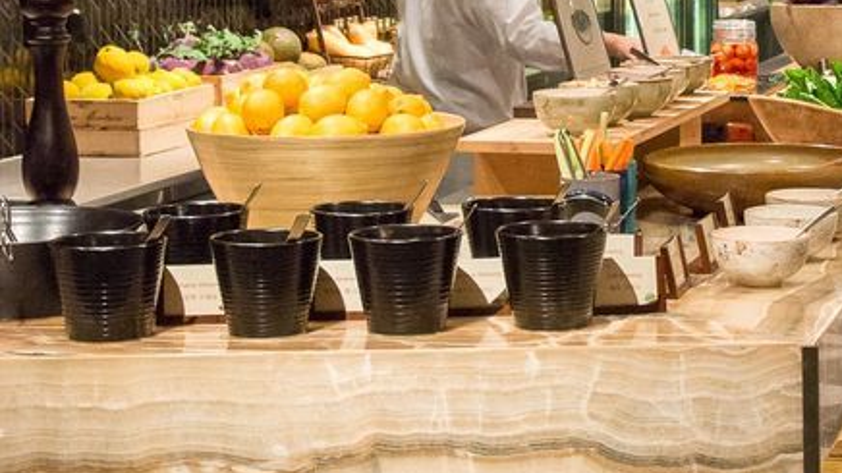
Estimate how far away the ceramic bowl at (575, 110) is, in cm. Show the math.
Edge pixels: (531, 105), (632, 105)
Physical size: about 19.3 cm
Apparent size = 632 - 531 = 101 px
Focal length: about 2020 px
Depth = focal length * physical size / apparent size = 2020 * 19.3 / 101 = 386.0 cm
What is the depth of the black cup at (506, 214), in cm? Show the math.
Edge pixels: (462, 213), (556, 213)
Physical size: about 12.1 cm
Apparent size = 556 - 462 = 94 px
Depth = focal length * physical size / apparent size = 2020 * 12.1 / 94 = 260.0 cm
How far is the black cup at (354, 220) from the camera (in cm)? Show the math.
Edge pixels: (313, 226), (410, 216)
Physical size: about 12.4 cm
Apparent size = sqrt((410 - 313)^2 + (226 - 216)^2) = 98 px
Depth = focal length * physical size / apparent size = 2020 * 12.4 / 98 = 255.6 cm
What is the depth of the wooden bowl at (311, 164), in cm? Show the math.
Edge pixels: (192, 149), (461, 138)
Physical size: about 38.2 cm
Apparent size = sqrt((461 - 192)^2 + (149 - 138)^2) = 269 px
Depth = focal length * physical size / apparent size = 2020 * 38.2 / 269 = 286.9 cm
